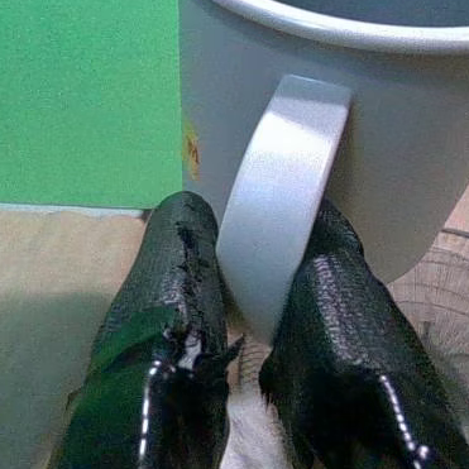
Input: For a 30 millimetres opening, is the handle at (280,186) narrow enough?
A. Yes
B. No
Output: A.
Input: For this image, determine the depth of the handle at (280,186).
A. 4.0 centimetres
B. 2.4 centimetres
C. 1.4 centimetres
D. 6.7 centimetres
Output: D.
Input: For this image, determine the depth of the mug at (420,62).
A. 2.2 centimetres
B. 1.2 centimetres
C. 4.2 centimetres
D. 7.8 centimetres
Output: D.
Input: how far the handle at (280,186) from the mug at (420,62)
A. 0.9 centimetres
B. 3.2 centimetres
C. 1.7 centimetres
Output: B.
